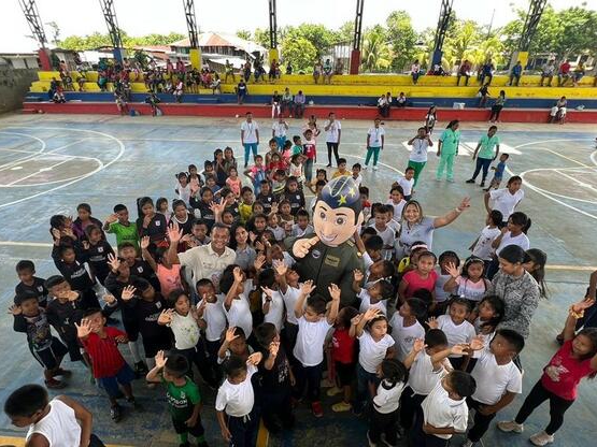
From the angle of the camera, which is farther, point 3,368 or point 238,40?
point 238,40

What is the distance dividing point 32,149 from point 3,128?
6.53 m

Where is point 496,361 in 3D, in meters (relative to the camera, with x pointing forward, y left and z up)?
(3.33, -1.77, -1.24)

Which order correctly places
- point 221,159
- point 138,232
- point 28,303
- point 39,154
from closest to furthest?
point 28,303 → point 138,232 → point 221,159 → point 39,154

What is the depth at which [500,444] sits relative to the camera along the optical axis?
12.6 feet

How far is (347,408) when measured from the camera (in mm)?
4184

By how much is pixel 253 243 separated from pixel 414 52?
48238 mm

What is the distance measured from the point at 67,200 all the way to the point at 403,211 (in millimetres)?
9171

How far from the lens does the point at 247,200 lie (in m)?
6.57

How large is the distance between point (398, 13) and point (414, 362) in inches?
2979

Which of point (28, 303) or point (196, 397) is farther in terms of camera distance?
point (28, 303)

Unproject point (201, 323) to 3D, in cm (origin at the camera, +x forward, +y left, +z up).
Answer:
(402, 108, -112)

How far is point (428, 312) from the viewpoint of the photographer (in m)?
4.26

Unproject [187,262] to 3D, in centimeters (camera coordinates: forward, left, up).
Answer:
(454, 140, -49)

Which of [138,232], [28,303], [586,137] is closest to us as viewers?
[28,303]

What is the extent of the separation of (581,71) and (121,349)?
29.3 meters

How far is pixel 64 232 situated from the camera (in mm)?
5315

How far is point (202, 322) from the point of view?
403cm

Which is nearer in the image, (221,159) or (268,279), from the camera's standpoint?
(268,279)

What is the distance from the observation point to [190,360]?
4152 millimetres

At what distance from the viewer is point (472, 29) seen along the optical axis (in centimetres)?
3882

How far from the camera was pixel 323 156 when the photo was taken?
14.1 meters

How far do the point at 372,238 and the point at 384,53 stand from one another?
156 ft
